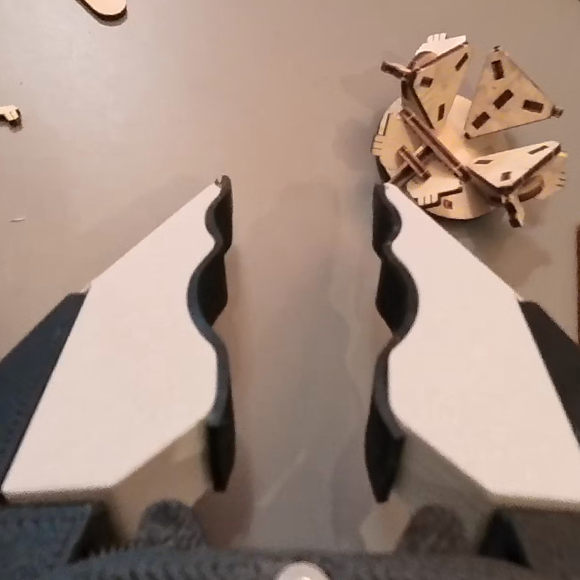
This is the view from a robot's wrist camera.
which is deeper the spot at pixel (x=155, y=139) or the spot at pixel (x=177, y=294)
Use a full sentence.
As for the spot at pixel (x=155, y=139) and the spot at pixel (x=177, y=294), the farther away is the spot at pixel (x=155, y=139).

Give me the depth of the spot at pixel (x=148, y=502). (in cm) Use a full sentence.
From the lens, the spot at pixel (x=148, y=502) is about 6.9 centimetres away.

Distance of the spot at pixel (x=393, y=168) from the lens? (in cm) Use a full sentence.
From the lens, the spot at pixel (x=393, y=168) is about 16.7 centimetres away.

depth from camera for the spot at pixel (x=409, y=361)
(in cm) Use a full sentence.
The estimated depth of the spot at pixel (x=409, y=361) from the camera is 8.1 centimetres.

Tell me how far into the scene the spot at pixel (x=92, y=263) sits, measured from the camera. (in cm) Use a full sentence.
The estimated depth of the spot at pixel (x=92, y=263) from the camera is 15.4 centimetres.

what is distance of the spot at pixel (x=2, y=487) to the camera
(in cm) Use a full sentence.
Looking through the camera, the spot at pixel (x=2, y=487) is about 6.7 centimetres away.

